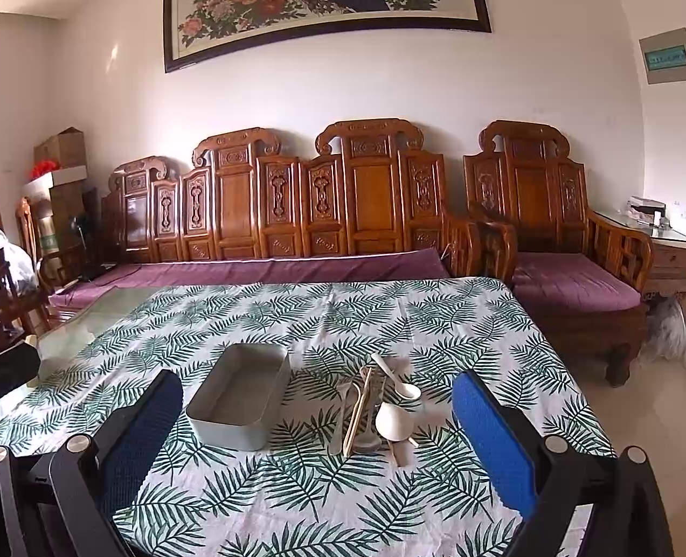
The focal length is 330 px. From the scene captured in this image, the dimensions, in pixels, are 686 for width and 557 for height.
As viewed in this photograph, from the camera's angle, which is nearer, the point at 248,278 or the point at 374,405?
the point at 374,405

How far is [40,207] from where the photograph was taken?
4.650 ft

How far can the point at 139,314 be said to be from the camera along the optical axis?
2.785 feet

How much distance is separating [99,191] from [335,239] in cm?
170.4

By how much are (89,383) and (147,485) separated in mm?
348

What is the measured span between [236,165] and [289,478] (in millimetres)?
1581

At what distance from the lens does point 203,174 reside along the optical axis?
1.648 m

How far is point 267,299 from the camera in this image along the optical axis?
0.901 m

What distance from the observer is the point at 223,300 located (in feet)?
2.990

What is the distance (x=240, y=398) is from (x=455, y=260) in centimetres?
98.5

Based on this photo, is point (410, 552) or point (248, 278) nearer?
point (410, 552)

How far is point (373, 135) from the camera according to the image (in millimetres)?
1493

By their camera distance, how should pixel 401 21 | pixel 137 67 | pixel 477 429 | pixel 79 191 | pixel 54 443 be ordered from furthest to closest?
pixel 79 191, pixel 137 67, pixel 401 21, pixel 54 443, pixel 477 429

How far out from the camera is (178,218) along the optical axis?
1.704m

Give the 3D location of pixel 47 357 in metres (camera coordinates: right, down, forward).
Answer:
(-0.786, 0.214, 0.606)

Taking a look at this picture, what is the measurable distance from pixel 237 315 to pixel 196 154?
124.8 centimetres

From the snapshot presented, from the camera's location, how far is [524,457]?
68 mm

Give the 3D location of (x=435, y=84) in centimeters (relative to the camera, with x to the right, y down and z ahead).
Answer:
(47.2, -95.3, 140.0)

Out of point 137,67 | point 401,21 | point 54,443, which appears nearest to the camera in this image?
point 54,443

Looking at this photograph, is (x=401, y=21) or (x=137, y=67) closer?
(x=401, y=21)

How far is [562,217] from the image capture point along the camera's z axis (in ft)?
4.625

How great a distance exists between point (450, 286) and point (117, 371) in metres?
0.869

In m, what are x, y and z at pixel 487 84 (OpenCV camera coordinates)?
(0.747, -0.971, 1.357)
